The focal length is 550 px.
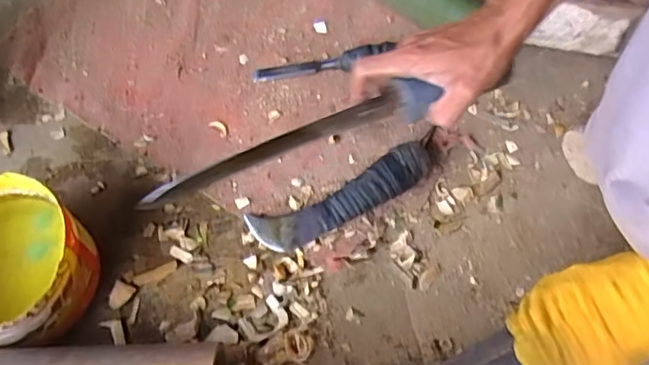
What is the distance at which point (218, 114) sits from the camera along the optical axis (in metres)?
0.67

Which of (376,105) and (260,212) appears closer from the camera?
(376,105)

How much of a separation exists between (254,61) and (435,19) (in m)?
0.23

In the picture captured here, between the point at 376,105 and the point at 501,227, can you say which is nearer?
the point at 376,105

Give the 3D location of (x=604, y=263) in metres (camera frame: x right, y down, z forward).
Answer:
(0.229, 0.065, 0.466)

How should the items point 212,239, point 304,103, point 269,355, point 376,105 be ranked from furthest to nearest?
point 304,103, point 212,239, point 269,355, point 376,105

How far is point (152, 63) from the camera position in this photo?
2.308 ft

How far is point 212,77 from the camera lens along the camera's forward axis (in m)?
0.69

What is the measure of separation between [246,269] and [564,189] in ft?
1.18

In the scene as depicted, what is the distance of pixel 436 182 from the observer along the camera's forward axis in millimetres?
627

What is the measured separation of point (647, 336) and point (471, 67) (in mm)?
233

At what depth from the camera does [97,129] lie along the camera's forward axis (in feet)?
2.17

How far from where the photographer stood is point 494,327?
0.56m

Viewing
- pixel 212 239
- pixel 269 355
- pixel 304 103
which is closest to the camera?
pixel 269 355

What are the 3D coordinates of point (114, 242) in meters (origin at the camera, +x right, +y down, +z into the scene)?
(-0.231, 0.065, 0.599)

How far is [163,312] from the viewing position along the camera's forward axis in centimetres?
56.5

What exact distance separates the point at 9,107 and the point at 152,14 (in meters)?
0.22

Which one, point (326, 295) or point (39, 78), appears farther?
point (39, 78)

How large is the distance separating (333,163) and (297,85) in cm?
11.9

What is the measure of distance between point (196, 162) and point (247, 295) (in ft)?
0.56

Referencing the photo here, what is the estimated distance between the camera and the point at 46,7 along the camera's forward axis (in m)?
0.75

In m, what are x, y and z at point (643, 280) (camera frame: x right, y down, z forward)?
(0.243, 0.074, 0.437)

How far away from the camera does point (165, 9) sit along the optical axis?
0.75 metres
